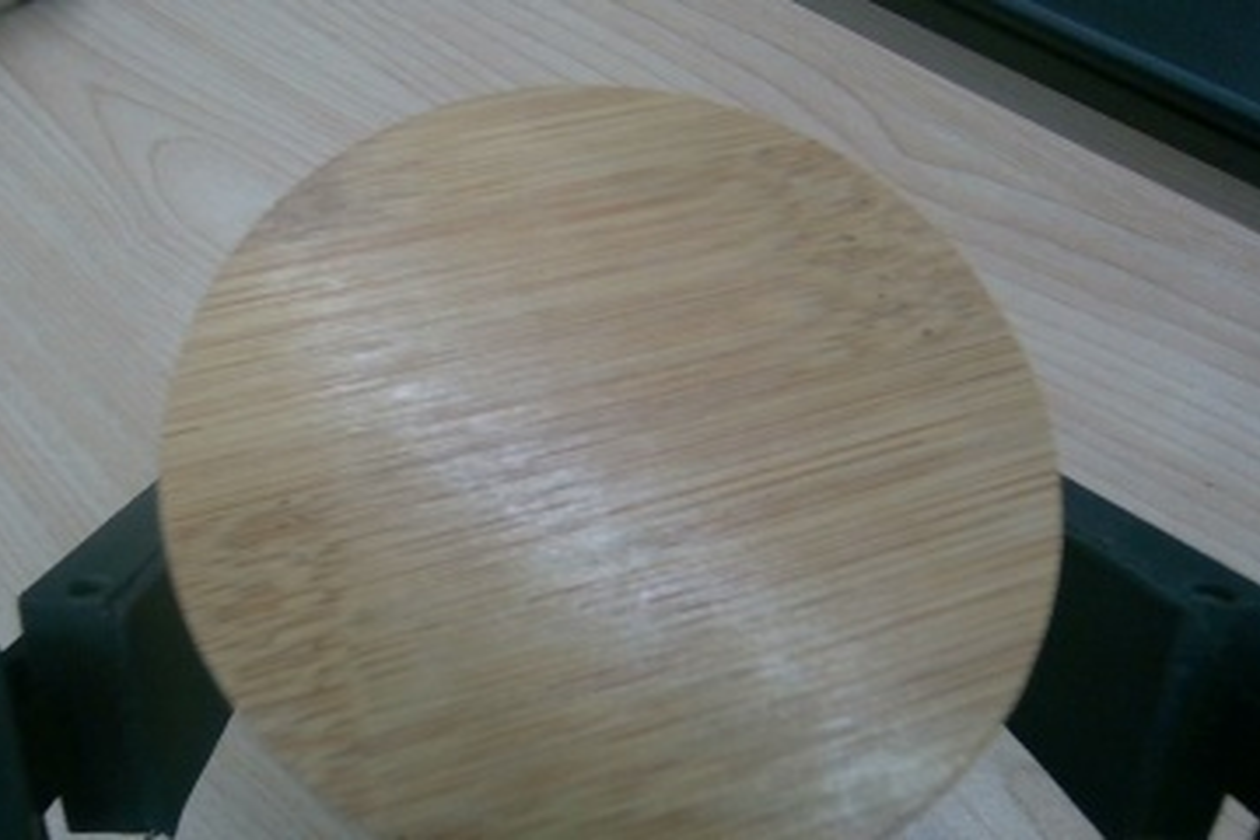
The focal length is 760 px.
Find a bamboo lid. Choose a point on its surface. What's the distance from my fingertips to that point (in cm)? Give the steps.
Where the fingertips would meet: at (587, 463), depth ≈ 11.2 cm
Bamboo lid: at (610, 474), depth ≈ 5.6 cm
Ahead = object depth − fingertip depth = 5.6 − 11.2 = -5.6 cm
Right of the fingertips ≈ -0.3 cm
Down from the fingertips ≈ -0.3 cm
Total distance = √(ahead² + right² + down²) = √((-5.6)² + (-0.3)² + (-0.3)²) = 5.6 cm
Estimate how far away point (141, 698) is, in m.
0.07
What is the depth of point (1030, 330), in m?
0.17
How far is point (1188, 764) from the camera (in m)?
0.07
